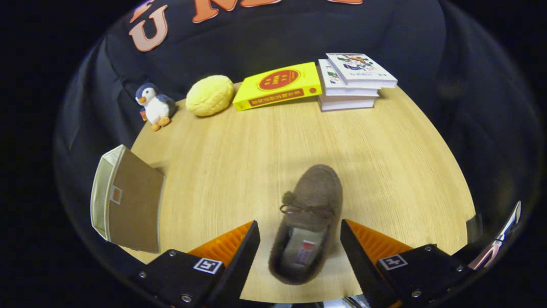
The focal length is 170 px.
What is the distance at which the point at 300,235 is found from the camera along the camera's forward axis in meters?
0.188

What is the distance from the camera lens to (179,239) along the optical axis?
0.985 ft

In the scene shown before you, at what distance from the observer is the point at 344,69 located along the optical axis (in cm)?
39.7

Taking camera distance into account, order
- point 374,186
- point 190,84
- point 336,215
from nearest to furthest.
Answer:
point 336,215
point 374,186
point 190,84

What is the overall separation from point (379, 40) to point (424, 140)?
545 mm

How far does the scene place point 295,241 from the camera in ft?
0.605

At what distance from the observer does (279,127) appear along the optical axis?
17.21 inches

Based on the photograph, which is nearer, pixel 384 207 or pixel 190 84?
pixel 384 207

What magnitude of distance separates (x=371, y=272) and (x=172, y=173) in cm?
51.1

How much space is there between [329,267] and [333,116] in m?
0.410

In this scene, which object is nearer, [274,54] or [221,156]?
[221,156]

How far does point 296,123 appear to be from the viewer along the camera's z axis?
433mm

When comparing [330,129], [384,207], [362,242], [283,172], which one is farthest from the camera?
[330,129]

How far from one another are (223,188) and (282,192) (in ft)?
0.449

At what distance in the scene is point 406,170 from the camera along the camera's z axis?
273mm

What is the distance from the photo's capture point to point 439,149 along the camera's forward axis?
0.881ft

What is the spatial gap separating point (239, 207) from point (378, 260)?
29.8cm

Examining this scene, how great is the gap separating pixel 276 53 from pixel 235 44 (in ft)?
0.613

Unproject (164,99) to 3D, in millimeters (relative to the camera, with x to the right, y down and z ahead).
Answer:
(-463, -251, 550)

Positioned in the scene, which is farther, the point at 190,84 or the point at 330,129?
the point at 190,84

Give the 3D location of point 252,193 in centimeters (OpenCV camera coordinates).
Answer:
(-4.4, 9.2, 33.6)

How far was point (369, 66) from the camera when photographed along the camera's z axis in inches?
15.51

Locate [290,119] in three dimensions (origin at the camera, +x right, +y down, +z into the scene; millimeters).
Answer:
(45, -107, 448)
